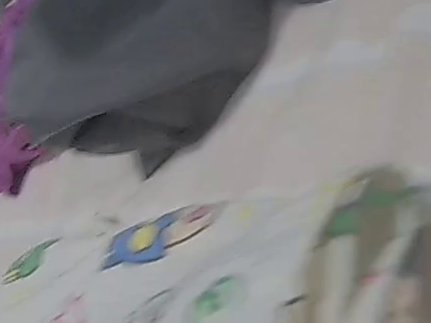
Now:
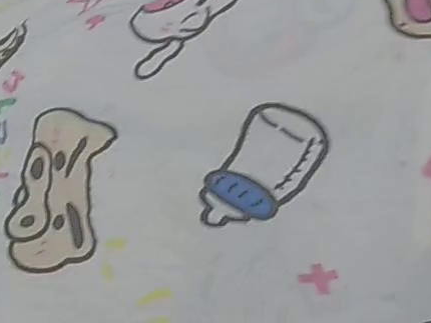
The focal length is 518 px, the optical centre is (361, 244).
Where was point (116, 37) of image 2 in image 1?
out of view
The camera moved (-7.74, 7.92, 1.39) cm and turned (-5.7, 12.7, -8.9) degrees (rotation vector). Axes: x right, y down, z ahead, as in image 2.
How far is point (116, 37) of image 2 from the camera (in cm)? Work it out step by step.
Match in image 1: out of view, so can't triangulate
Estimated depth: about 13.8 cm
